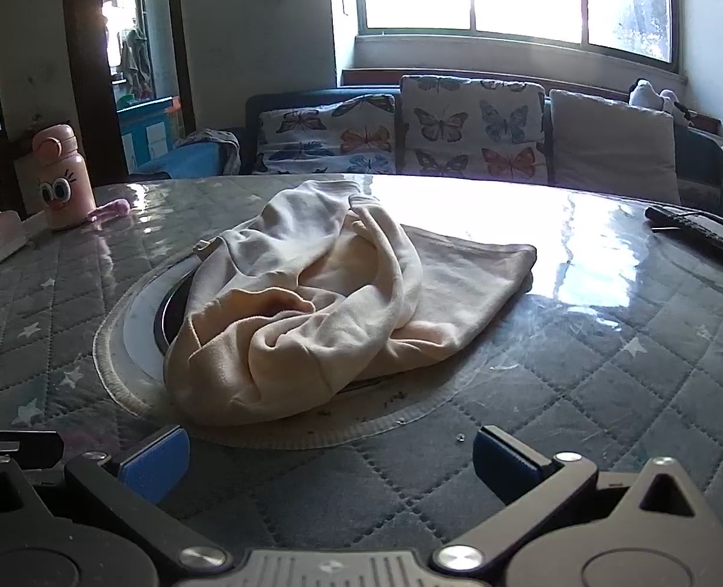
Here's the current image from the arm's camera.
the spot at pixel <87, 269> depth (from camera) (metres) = 0.42
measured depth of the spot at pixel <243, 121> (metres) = 2.07
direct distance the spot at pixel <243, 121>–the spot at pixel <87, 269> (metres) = 1.87
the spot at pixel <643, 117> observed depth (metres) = 1.51
